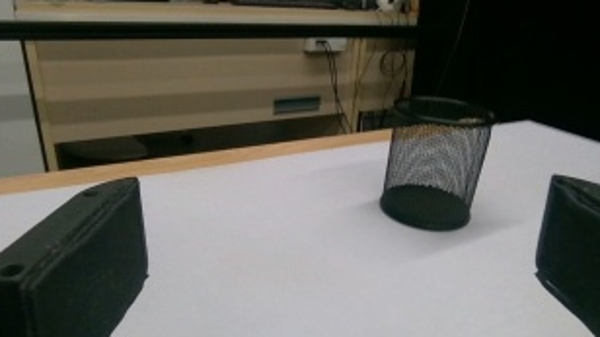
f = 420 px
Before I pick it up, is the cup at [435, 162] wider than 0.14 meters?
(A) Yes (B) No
(B) No

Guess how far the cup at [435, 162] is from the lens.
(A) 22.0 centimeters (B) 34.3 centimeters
(B) 34.3 centimeters

